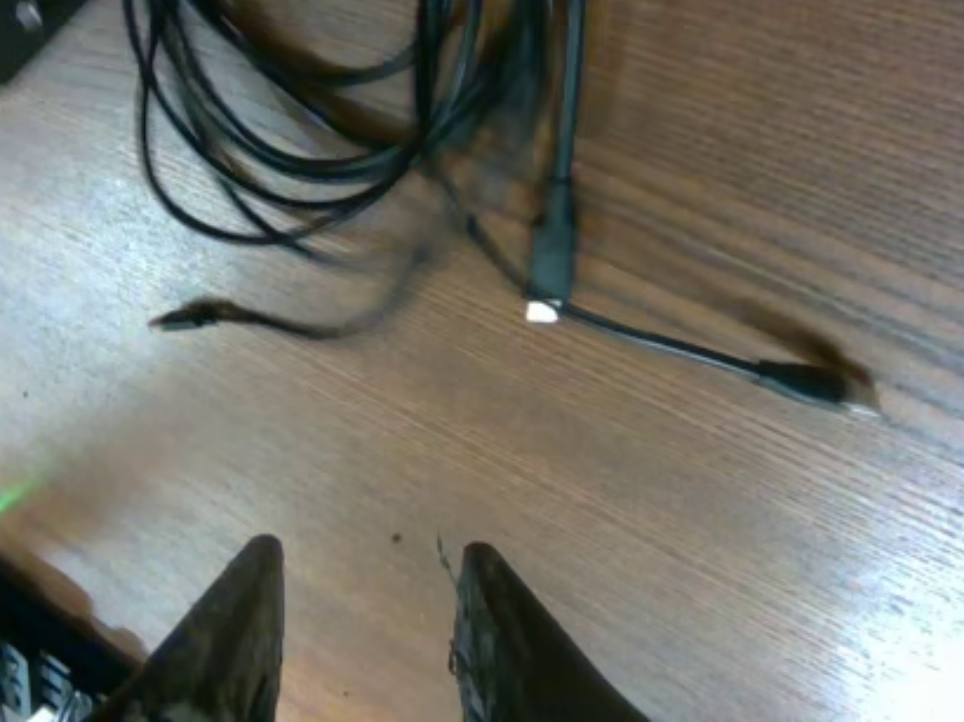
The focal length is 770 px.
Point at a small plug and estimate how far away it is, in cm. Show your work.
Position in the image: (553, 248)
Edge pixels: (548, 324), (560, 178)
Size in pixels = √((560 - 548)² + (324 - 178)²) = 146 px
Actual size ≈ 4.2 cm
Distance = focal length × actual size / size in pixels = 770 × 4.2 / 146 = 22.2 cm
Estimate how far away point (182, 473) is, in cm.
32.8
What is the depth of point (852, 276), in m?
0.176
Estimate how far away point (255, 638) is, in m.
0.073
